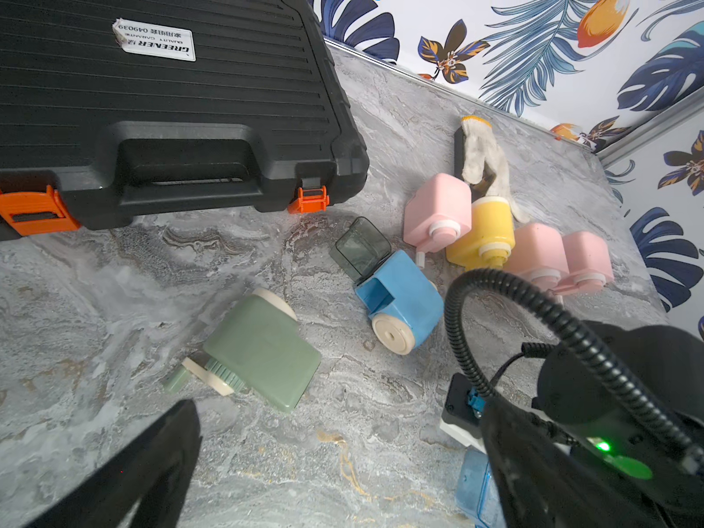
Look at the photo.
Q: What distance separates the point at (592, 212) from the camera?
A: 626 millimetres
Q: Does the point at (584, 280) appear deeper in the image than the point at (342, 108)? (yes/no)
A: Yes
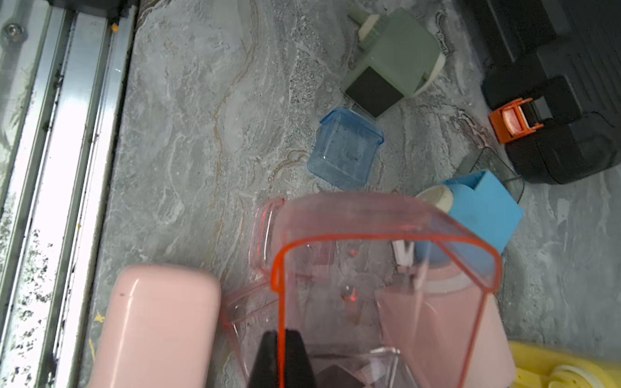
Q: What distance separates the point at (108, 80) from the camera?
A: 223 millimetres
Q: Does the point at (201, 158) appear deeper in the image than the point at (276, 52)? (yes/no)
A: No
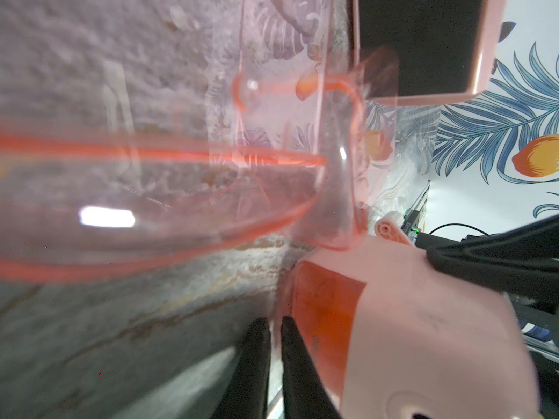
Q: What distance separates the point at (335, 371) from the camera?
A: 86 millimetres
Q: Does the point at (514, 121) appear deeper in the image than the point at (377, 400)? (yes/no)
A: Yes
